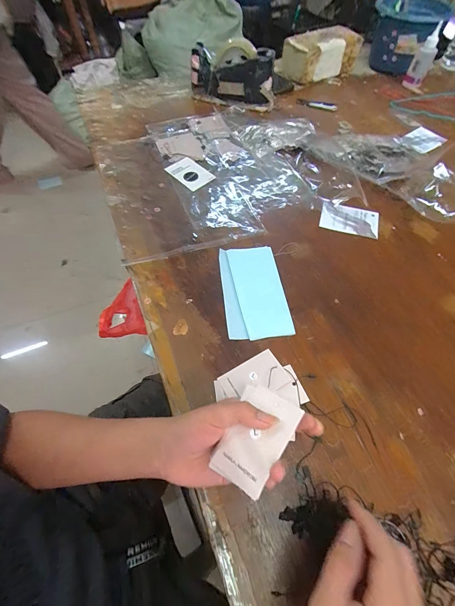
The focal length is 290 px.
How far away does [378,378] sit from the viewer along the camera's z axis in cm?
37.1

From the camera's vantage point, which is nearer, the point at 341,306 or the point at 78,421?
the point at 78,421

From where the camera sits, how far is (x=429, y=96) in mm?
728

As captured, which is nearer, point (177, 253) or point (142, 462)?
point (142, 462)

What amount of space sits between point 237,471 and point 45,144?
210.6 centimetres

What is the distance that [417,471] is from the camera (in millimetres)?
315

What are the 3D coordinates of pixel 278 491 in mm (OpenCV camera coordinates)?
(54, 198, 303)

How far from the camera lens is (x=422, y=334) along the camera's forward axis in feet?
1.33

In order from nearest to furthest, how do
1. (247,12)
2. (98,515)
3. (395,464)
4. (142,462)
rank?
(142,462)
(395,464)
(98,515)
(247,12)

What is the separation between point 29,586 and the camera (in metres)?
0.25

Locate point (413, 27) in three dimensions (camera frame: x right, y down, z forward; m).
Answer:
(0.462, -0.685, 0.716)

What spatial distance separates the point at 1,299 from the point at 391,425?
6.020 feet

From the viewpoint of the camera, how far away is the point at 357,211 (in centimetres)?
53.1

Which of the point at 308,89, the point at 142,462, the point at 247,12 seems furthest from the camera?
the point at 247,12

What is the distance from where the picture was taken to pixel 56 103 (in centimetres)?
154.6

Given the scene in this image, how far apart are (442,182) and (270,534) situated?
23.96 inches

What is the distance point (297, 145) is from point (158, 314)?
48.2 cm

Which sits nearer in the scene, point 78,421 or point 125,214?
point 78,421

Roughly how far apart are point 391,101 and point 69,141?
1.59 m

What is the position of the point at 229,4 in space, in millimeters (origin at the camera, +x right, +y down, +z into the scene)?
(8, -1459, 1407)

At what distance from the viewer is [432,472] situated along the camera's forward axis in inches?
12.36

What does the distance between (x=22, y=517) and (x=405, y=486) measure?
0.39 metres

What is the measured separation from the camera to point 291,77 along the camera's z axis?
0.78 metres
